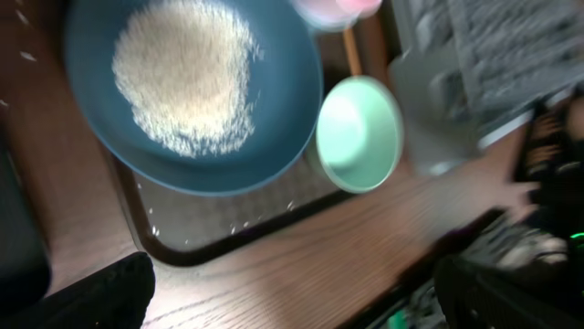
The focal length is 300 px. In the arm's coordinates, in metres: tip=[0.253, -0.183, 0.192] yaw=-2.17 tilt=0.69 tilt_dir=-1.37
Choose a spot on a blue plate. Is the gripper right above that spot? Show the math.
Blue plate: pixel (230, 174)
Going straight down, the gripper lands at: (182, 205)
Error right in the picture ≈ 0.039 m
Error up in the picture ≈ 0.029 m
Picture right, in the arm's axes = (cos(yaw), sin(yaw)) = (cos(-2.17), sin(-2.17)) = (-0.564, -0.826)
Picture up, in the arm's axes = (-sin(yaw), cos(yaw)) = (0.826, -0.564)
Move = error right * picture right + error up * picture up = 0.039 * (-0.564, -0.826) + 0.029 * (0.826, -0.564) = (0.002, -0.049) m
New position = tip + move = (0.253, -0.183) + (0.002, -0.049) = (0.255, -0.232) m
Length of the move = sqrt(0.002^2 + (-0.049)^2) = 0.049 m
Lined up (within 0.02 m)? 0.049 >= 0.02, so no
